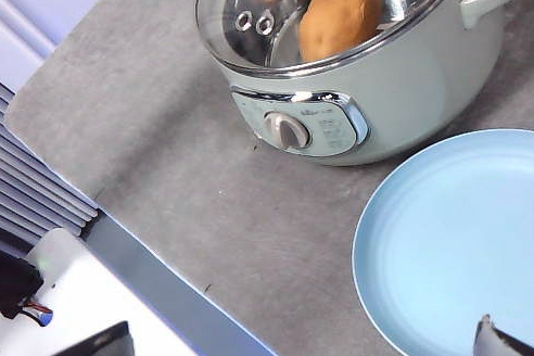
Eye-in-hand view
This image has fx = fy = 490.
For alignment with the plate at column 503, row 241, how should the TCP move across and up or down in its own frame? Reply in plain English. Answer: The sideways and vertical offset from the gripper's axis to the plate at column 503, row 241 is 15.0 cm to the right and 6.4 cm down.
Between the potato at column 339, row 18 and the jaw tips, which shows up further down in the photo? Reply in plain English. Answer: In the photo, the jaw tips appear further down.
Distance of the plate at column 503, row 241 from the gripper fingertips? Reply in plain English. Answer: I'd put it at 28.3 cm.
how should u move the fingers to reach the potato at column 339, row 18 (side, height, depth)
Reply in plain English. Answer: 2.8 cm to the right, 9.6 cm up and 32.9 cm forward to reach the potato at column 339, row 18.
